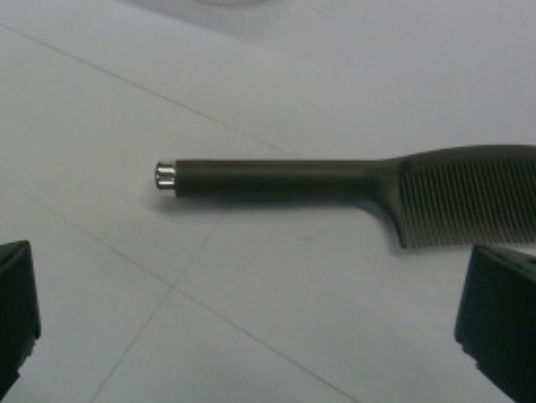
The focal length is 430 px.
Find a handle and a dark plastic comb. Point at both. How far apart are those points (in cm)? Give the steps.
Handle: pixel (341, 180), depth ≈ 19.9 cm
Dark plastic comb: pixel (486, 192), depth ≈ 19.7 cm
Gap in the image plane ≈ 6.7 cm
Depth gap = 19.9 − 19.7 = 0.2 cm
Distance = √(gap in the image plane² + depth gap²) = √(6.7² + 0.2²) = 6.7 cm
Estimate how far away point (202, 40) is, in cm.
26.8
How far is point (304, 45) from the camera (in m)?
0.257
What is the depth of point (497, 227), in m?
0.193
